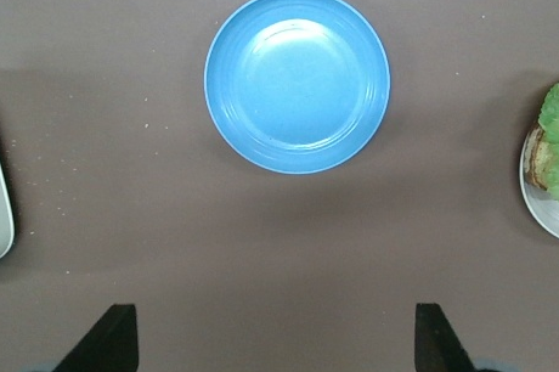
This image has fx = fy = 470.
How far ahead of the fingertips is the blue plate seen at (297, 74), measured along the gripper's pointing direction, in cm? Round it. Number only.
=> 36
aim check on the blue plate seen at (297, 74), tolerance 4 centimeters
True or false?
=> false
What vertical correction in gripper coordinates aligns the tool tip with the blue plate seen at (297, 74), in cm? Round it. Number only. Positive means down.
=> -10
